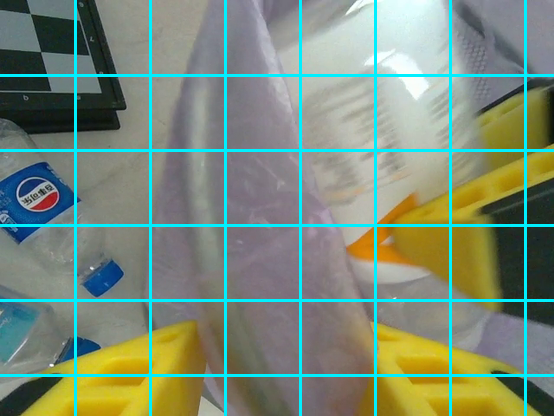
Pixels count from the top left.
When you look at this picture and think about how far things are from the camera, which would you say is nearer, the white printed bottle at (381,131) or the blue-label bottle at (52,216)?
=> the white printed bottle
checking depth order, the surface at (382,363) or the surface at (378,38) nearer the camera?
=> the surface at (382,363)
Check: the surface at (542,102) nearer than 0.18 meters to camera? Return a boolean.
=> true
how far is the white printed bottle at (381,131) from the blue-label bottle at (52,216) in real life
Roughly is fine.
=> approximately 0.26 meters
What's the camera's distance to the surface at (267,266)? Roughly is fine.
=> approximately 0.08 meters
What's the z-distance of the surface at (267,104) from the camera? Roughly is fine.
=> approximately 0.09 meters
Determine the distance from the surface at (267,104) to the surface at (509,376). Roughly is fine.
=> approximately 0.08 meters
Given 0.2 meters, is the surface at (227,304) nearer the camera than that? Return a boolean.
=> true
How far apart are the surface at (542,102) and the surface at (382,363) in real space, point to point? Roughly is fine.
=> approximately 0.12 meters
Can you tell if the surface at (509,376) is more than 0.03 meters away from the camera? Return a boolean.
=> true
